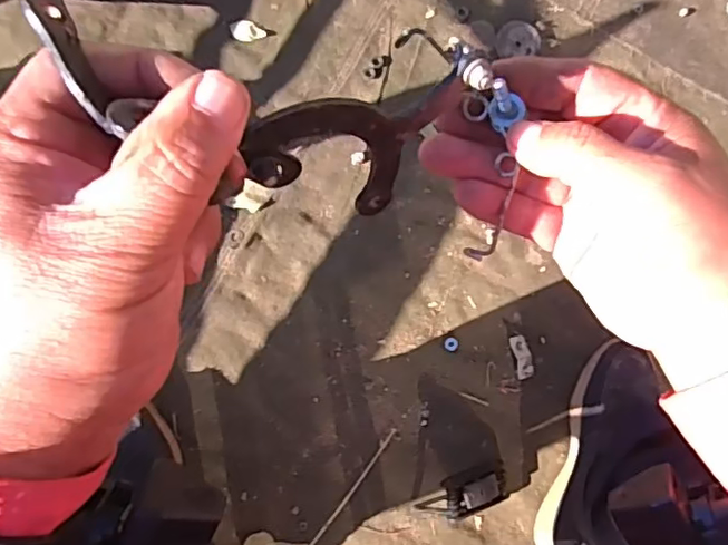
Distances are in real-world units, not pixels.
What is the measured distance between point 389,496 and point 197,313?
30.3 cm

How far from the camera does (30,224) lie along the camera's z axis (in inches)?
7.39

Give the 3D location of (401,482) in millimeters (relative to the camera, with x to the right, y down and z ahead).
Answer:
(46, 243, 734)

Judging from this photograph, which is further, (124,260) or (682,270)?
(682,270)

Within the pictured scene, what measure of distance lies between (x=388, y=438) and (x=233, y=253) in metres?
0.28

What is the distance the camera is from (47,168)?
0.20 metres

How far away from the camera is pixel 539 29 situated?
0.83 metres

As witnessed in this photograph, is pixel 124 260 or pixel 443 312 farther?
pixel 443 312

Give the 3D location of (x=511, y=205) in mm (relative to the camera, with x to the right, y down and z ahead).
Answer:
(65, -29, 280)

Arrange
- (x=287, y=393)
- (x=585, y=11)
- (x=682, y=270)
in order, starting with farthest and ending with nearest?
1. (x=585, y=11)
2. (x=287, y=393)
3. (x=682, y=270)

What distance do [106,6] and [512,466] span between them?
0.71m

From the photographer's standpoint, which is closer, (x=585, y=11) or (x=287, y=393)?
(x=287, y=393)

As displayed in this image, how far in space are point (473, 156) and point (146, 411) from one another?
1.827ft

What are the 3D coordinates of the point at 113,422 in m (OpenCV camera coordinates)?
(-0.081, 0.049, 0.217)

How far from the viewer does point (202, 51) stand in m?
0.80

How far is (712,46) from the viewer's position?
85.6 centimetres

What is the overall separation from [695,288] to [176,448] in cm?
61.7

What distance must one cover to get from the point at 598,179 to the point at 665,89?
70.1 cm

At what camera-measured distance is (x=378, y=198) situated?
27.2cm

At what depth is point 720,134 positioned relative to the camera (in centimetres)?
82.3

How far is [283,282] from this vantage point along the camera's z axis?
0.77 meters

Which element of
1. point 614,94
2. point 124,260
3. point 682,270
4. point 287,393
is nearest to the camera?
point 124,260

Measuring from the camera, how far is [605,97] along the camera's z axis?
258 mm
